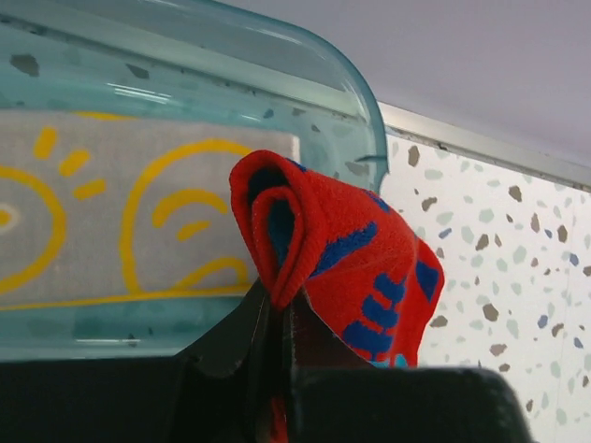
i need the depth for the surface at (267, 47)
Report lengths in inches. Just the number.
9.6
Find the distance between the surface at (420, 70) and the camera. Report lengths in inches. Just the number.
11.5
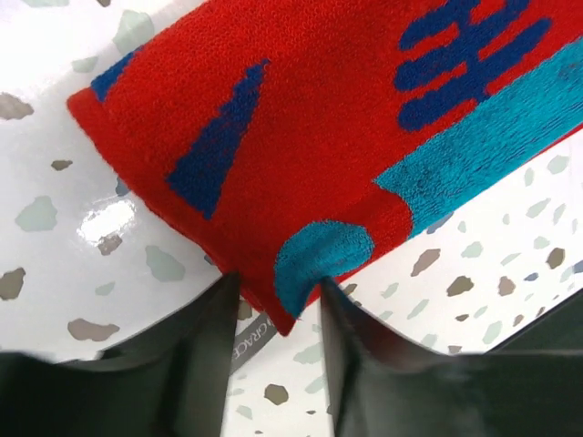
i need the depth for the surface at (399, 277)
Report lengths in inches. Just the number.
7.7
Find the distance between the surface at (138, 199) and the camera. Report lengths in inches. Just the number.
5.3
